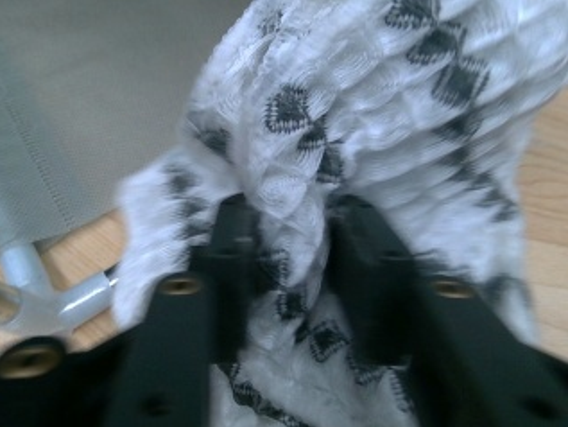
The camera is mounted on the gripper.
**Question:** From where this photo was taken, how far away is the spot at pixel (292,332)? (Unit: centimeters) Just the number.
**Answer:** 9

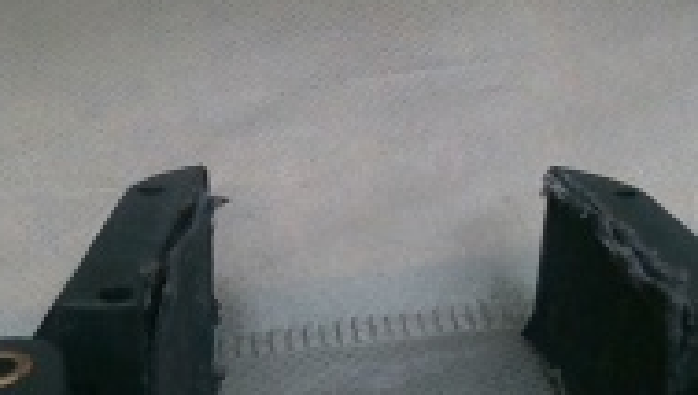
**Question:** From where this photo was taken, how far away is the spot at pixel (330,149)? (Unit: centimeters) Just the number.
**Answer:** 12

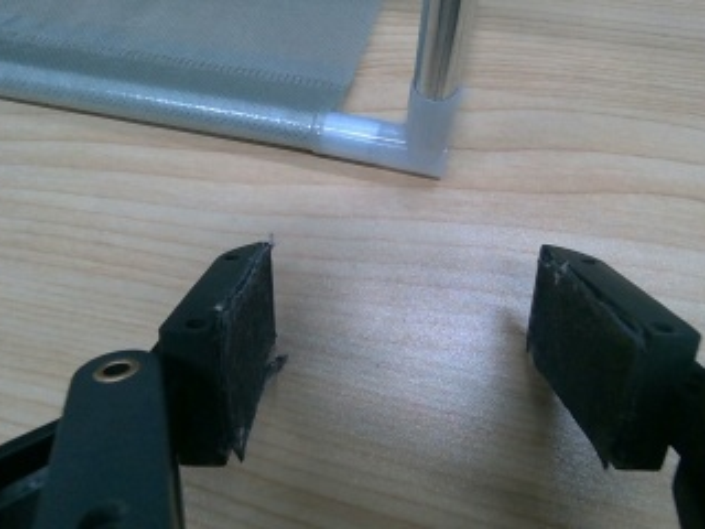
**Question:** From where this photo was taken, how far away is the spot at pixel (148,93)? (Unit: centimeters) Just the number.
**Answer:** 14

